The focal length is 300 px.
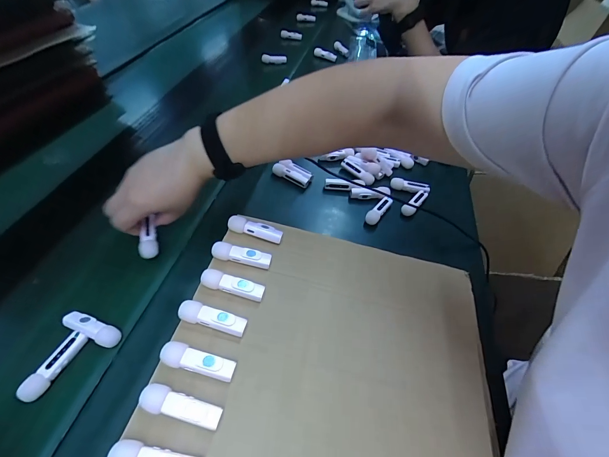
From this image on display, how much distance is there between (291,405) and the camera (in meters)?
0.253

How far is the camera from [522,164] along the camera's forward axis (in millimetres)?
233

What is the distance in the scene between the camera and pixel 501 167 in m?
0.241

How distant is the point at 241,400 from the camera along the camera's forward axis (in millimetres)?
251

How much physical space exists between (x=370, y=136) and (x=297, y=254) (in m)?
0.153

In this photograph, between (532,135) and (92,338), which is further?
(92,338)

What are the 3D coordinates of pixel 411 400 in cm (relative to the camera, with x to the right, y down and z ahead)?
(9.5, 15.3, 26.6)

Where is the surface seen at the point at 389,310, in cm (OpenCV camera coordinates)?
(9.2, 8.9, 32.4)

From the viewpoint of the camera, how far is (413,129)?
0.276 m

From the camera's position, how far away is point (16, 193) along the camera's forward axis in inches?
18.27

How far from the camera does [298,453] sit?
0.234 m

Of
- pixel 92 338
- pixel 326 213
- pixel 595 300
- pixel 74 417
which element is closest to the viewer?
pixel 595 300

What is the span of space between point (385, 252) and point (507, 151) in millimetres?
175

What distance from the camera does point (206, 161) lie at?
31.6cm

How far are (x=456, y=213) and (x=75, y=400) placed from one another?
20.46 inches

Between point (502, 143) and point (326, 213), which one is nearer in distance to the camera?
point (502, 143)

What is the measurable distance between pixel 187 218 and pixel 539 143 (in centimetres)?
38.1

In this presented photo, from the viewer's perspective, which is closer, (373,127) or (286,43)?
(373,127)

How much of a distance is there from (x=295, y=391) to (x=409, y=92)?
28.8cm

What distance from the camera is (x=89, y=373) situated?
294 mm

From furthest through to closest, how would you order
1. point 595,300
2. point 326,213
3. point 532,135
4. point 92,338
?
1. point 326,213
2. point 92,338
3. point 532,135
4. point 595,300

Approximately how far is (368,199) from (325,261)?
0.583ft

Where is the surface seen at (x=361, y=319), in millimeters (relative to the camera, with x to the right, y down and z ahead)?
(60, 96, 313)
